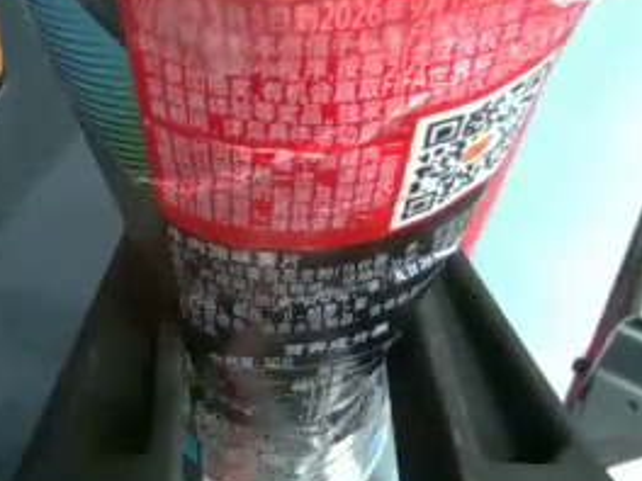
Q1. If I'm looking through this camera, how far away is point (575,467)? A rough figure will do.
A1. Depth: 8 cm.

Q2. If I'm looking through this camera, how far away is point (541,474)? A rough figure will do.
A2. Depth: 8 cm.

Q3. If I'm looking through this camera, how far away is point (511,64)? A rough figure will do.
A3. Depth: 6 cm.

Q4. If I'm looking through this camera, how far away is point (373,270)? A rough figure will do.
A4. Depth: 8 cm.

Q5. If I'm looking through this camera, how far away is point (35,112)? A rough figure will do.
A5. Depth: 36 cm.

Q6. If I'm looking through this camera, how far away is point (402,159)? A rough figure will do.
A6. Depth: 7 cm.

